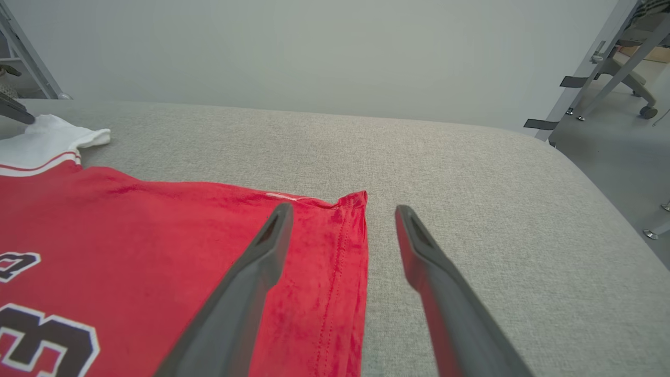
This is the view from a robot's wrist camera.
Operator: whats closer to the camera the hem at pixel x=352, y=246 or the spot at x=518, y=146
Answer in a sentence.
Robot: Of the hem at pixel x=352, y=246 and the spot at x=518, y=146, the lower depth value goes to the hem at pixel x=352, y=246.
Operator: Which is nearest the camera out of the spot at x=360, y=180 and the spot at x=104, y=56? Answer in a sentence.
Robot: Looking at the spot at x=360, y=180 and the spot at x=104, y=56, the camera sits closer to the spot at x=360, y=180.
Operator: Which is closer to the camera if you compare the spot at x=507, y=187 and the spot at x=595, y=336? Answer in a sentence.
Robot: In this photo, of the spot at x=507, y=187 and the spot at x=595, y=336, the one closer to the camera is the spot at x=595, y=336.
